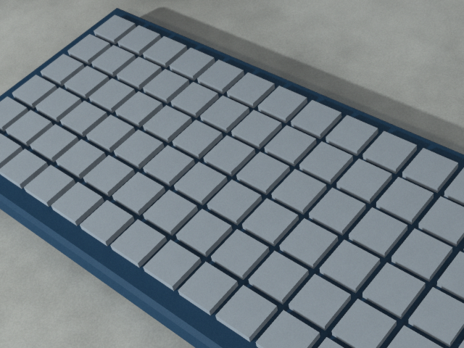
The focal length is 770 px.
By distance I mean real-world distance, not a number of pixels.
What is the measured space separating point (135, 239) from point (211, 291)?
42mm

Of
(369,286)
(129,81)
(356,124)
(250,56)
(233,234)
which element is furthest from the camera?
(250,56)

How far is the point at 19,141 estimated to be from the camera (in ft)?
1.19

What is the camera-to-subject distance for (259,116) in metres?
0.34

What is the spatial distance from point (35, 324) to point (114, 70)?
0.14m

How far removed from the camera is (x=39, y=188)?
33.6 cm

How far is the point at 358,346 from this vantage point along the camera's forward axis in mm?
261

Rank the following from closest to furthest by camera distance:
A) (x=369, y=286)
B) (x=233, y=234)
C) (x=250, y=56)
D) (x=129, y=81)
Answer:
1. (x=369, y=286)
2. (x=233, y=234)
3. (x=129, y=81)
4. (x=250, y=56)

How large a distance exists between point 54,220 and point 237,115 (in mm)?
93

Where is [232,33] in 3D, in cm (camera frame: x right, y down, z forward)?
(0.0, -7.6, 41.7)

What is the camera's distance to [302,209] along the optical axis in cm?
30.5

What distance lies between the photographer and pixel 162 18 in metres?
0.44

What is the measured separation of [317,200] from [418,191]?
0.132ft

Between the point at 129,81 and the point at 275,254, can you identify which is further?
the point at 129,81

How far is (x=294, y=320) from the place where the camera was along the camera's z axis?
10.70 inches

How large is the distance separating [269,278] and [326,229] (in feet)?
0.11

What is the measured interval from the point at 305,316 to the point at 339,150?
81 mm

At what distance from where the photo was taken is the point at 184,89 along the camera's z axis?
366mm

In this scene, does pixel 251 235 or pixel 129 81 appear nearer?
pixel 251 235

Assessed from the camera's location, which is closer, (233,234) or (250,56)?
(233,234)

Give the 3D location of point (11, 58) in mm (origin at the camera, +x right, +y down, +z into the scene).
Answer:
(-125, -65, 434)

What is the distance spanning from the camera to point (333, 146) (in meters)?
0.33

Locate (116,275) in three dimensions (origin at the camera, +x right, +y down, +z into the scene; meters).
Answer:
(-0.046, 0.040, 0.302)
